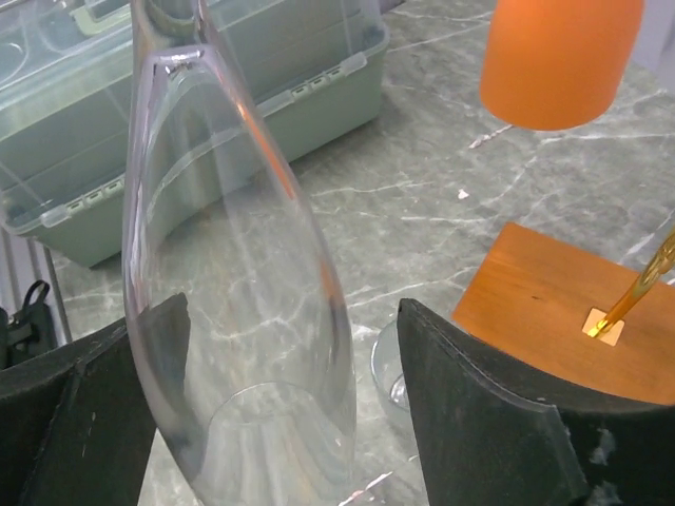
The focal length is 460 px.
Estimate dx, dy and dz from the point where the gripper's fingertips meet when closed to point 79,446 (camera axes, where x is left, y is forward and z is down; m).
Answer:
(0.030, -0.068, 0.018)

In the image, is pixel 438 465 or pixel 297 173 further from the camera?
pixel 297 173

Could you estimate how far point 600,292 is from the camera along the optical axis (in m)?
0.398

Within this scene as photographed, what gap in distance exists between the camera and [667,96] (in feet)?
1.698

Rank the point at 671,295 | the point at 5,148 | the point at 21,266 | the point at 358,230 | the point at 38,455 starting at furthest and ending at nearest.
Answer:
the point at 21,266 > the point at 358,230 > the point at 671,295 > the point at 5,148 > the point at 38,455

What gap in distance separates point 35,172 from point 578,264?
48.4 cm

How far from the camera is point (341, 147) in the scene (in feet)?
1.802

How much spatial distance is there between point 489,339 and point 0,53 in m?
0.487

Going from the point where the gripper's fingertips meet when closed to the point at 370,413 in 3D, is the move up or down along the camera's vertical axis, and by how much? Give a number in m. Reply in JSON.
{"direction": "down", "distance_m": 0.118}

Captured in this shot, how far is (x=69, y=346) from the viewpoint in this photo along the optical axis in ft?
0.320

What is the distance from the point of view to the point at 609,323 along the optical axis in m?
0.372

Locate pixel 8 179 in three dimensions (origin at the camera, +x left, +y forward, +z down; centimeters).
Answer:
(28.9, 37.8, -6.4)

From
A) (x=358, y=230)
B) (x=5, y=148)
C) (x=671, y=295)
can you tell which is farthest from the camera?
(x=358, y=230)

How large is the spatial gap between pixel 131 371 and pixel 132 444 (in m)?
0.018

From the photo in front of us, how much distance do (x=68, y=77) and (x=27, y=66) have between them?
4.3 cm

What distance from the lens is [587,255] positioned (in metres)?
0.416

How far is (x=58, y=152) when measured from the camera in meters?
0.382

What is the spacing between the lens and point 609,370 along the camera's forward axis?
367mm

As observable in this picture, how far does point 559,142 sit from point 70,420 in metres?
0.536

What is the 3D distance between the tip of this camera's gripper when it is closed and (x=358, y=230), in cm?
34.2

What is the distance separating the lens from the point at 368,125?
56.0cm

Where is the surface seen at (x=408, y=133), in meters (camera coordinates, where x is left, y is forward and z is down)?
(-0.082, 0.544, -0.141)

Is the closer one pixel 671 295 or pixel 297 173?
pixel 671 295

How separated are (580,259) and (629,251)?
2.22 inches

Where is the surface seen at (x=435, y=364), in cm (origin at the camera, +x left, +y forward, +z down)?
(-2.2, 10.4, 2.5)

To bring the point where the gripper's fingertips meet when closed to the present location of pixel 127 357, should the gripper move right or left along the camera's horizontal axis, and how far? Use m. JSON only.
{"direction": "left", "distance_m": 0.032}
